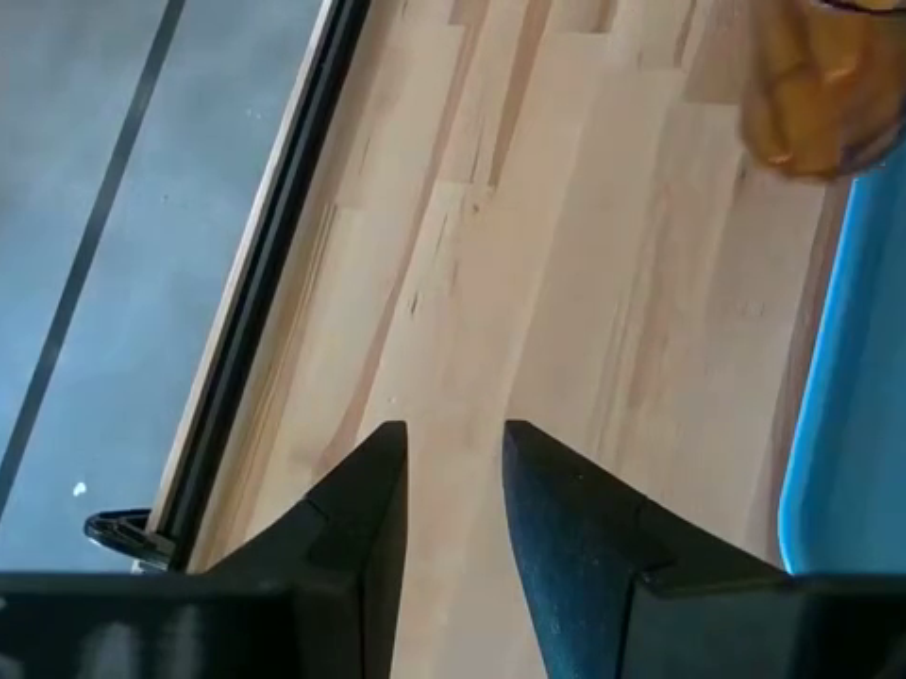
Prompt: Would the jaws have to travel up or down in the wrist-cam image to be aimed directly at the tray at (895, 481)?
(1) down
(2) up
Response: 1

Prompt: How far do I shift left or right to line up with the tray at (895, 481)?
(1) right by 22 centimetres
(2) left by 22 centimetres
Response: 1

